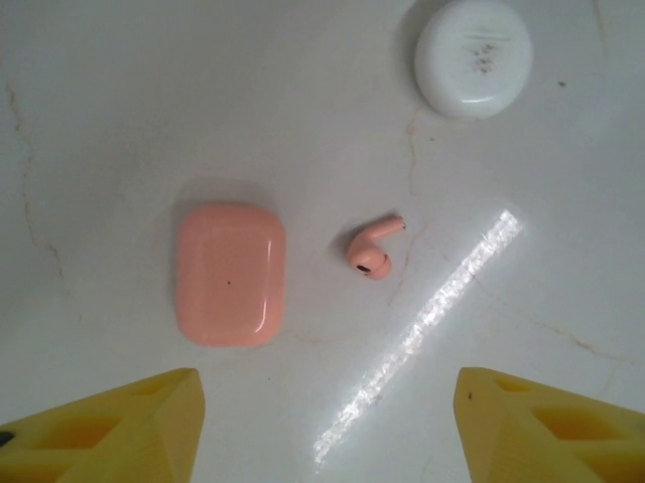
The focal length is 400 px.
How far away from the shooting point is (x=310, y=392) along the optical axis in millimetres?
190

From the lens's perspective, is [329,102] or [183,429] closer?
[183,429]

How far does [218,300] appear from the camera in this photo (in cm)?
15.8

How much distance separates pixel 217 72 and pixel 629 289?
9.03 inches

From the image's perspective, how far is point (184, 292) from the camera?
157mm

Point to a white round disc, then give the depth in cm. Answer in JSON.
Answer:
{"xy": [474, 55], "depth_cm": 15.8}

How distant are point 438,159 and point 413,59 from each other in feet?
0.150

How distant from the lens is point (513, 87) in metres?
0.165

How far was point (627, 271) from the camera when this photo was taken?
20.3cm

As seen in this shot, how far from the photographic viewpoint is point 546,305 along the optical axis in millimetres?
200

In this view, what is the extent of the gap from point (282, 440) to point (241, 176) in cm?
12.7

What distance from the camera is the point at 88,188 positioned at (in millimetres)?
166

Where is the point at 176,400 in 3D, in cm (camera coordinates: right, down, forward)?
(-2.9, 3.1, 7.7)

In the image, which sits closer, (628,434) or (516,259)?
(628,434)

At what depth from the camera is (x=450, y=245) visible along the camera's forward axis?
0.189m

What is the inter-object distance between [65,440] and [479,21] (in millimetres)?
185

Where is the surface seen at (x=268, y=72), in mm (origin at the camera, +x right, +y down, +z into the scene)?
(-23, -72, 169)

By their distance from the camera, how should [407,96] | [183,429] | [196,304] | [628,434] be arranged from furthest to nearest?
[407,96]
[196,304]
[183,429]
[628,434]

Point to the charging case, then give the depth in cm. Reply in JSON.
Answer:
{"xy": [230, 273], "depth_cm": 15.7}
